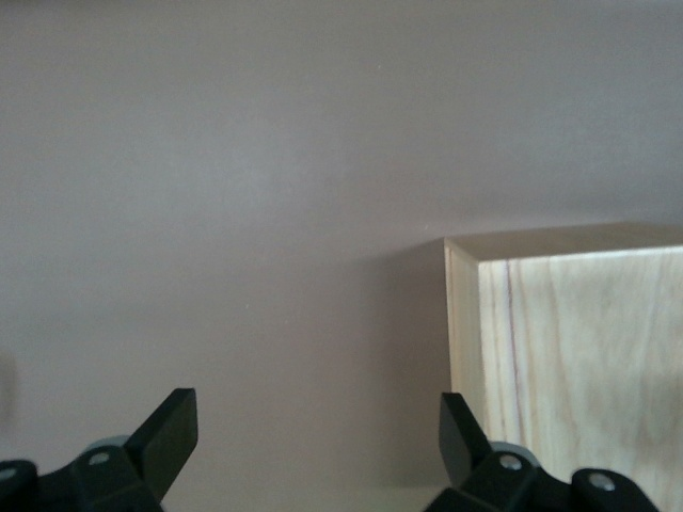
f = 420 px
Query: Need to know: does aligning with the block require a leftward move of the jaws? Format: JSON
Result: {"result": false}
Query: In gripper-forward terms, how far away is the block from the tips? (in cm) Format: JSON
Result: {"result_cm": 24.1}
